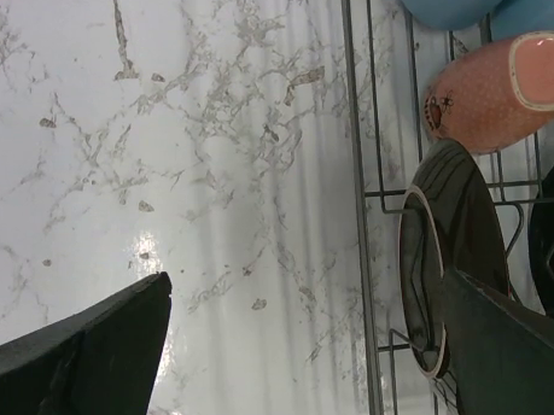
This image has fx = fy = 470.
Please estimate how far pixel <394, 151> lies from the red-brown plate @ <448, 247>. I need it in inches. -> 5.5 inches
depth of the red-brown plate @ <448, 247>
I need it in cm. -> 22.2 centimeters
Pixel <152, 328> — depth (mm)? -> 134 millimeters
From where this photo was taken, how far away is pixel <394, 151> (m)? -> 0.349 meters
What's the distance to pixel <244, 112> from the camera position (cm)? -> 34.1 centimeters
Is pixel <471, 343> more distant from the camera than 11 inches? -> no
